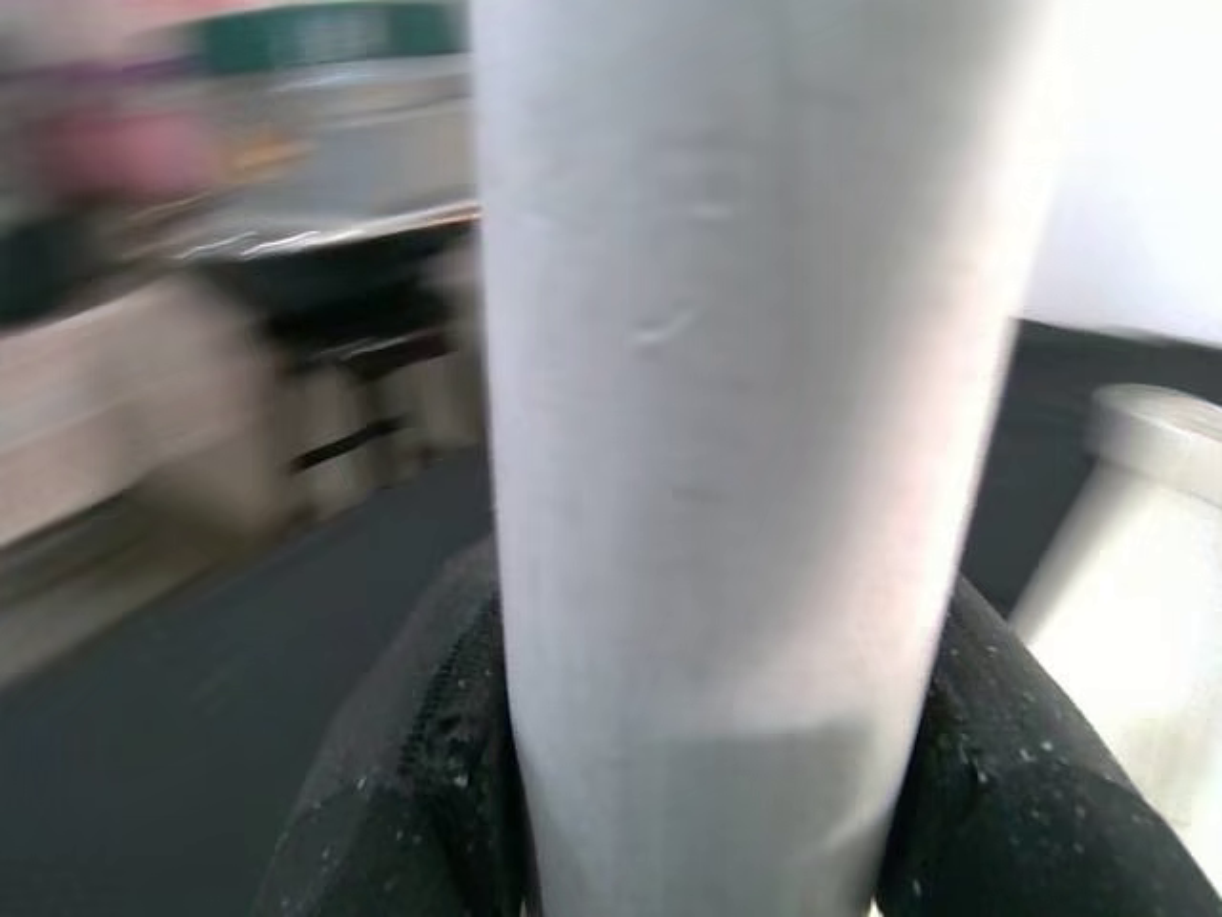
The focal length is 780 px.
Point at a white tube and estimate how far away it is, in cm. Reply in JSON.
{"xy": [766, 209], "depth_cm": 5.2}
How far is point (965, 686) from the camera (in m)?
0.063
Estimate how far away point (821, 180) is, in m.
0.052
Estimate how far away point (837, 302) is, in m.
0.055
